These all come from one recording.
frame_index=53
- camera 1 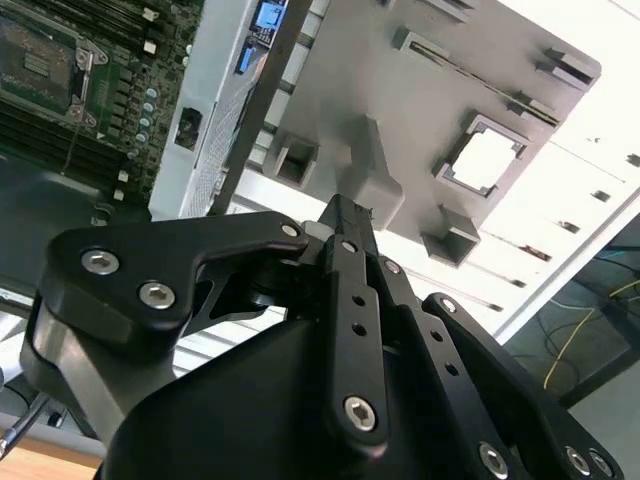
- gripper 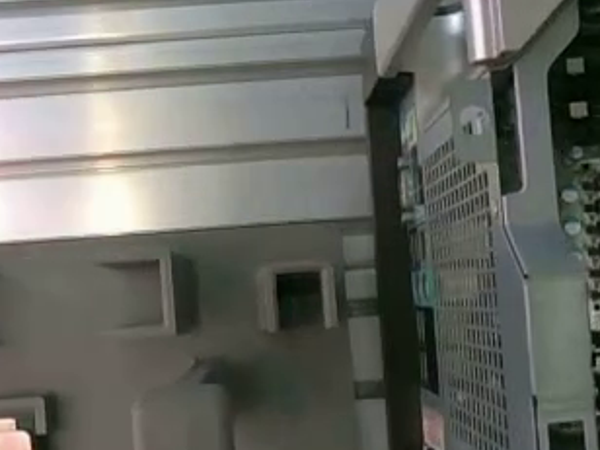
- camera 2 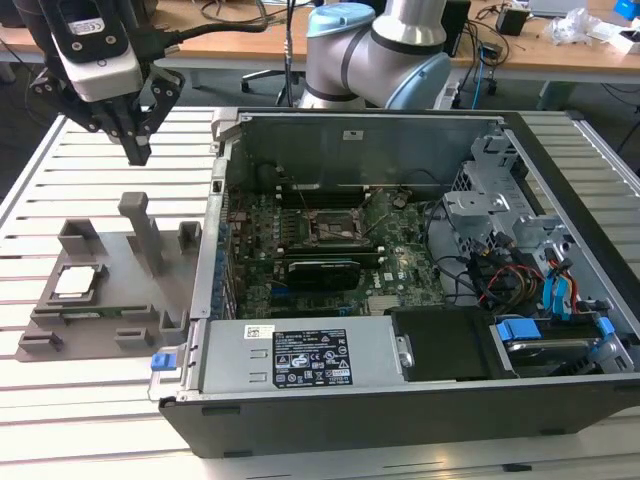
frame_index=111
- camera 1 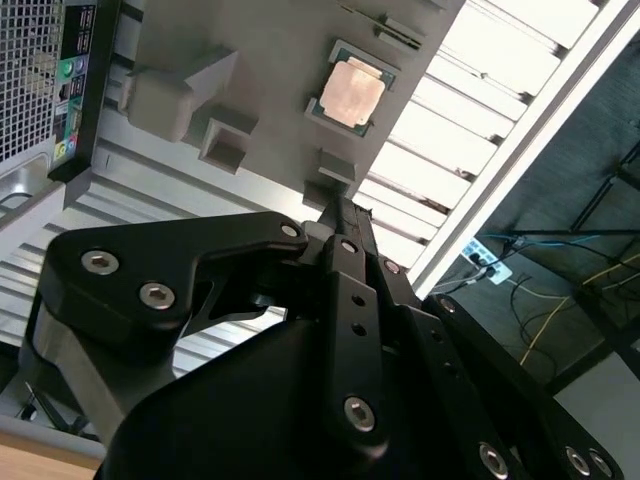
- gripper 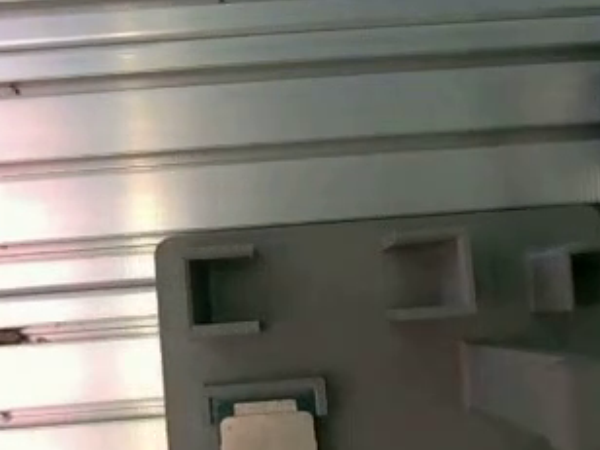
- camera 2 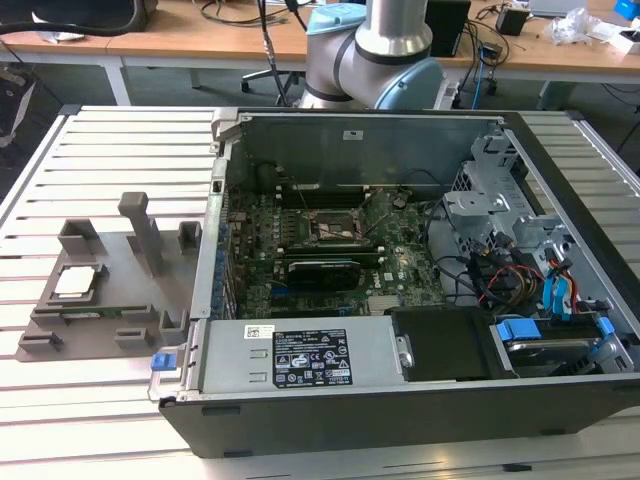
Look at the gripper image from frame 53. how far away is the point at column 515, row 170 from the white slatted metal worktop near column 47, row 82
9.7 inches.

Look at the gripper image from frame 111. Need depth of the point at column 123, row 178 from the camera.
14.6 inches.

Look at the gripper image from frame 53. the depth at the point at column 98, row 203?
14.7 inches.

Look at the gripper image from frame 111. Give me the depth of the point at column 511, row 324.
14.5 inches.

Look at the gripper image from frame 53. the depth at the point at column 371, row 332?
14.7 inches.

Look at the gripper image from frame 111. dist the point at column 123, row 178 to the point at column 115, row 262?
1.6 inches.

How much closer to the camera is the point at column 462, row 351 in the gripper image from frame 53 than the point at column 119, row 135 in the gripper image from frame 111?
3.7 inches.

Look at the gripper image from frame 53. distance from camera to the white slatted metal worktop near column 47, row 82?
14.9 inches.

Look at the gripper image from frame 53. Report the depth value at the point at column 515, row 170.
9.0 inches.

